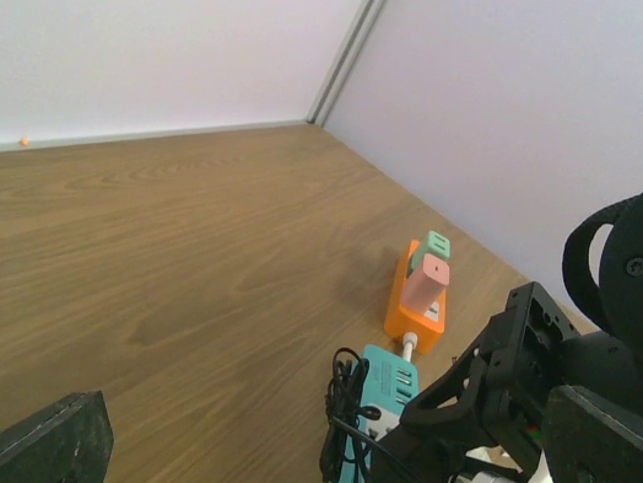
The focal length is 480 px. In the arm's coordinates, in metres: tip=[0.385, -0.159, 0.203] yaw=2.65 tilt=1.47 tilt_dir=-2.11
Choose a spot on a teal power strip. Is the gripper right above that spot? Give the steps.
Teal power strip: pixel (393, 382)
Spot straight below the gripper: below the picture
Gap right in the picture ≈ 0.132 m
Gap up in the picture ≈ 0.191 m
Picture right, in the arm's axes = (cos(yaw), sin(yaw)) = (cos(2.65), sin(2.65)) = (-0.882, 0.472)
Picture up, in the arm's axes = (-sin(yaw), cos(yaw)) = (-0.472, -0.882)
Move = gap right · picture right + gap up · picture up = 0.132 · (-0.882, 0.472) + 0.191 · (-0.472, -0.882) = (-0.207, -0.106) m
New position = tip + move = (0.385, -0.159) + (-0.207, -0.106) = (0.178, -0.265) m
Length of the move = √((-0.207)² + (-0.106)²) = 0.233 m
Lined up (within 0.02 m)? 0.233 ≥ 0.02, so no
